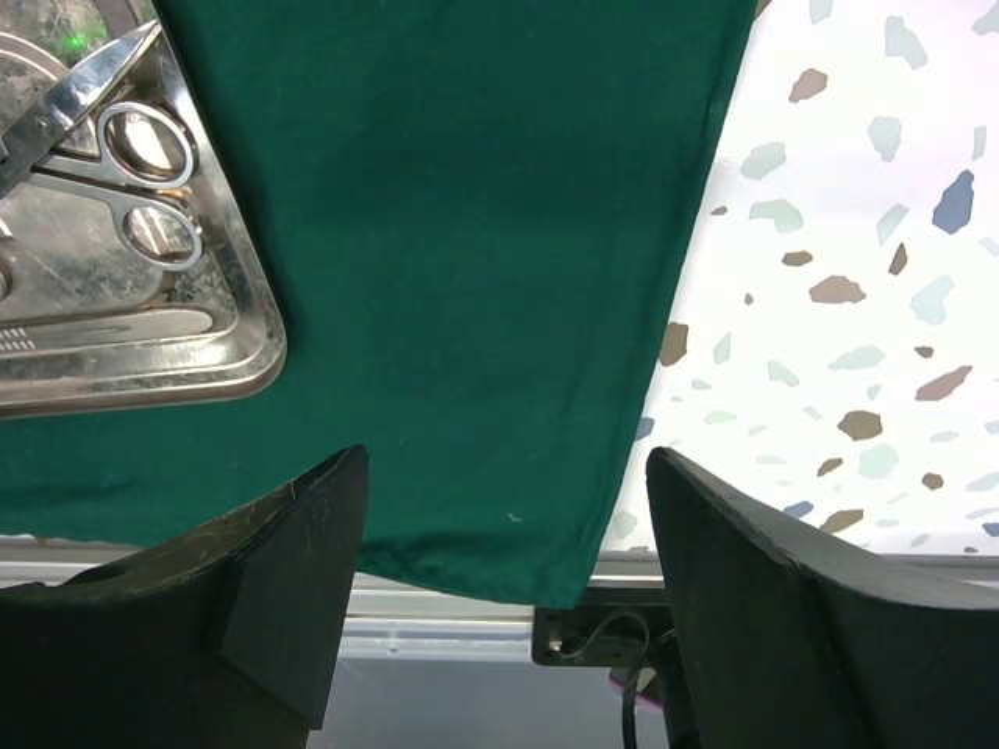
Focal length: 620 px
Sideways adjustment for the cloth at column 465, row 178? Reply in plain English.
0.014 metres to the left to line up with the cloth.

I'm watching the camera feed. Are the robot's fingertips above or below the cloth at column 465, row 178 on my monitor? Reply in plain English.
In the shot, the robot's fingertips are below the cloth at column 465, row 178.

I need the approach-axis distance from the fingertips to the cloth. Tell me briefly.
About 0.095 metres along the axis.

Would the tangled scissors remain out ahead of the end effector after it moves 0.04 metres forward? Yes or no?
Yes

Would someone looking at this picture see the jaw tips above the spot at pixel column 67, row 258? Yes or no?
No.

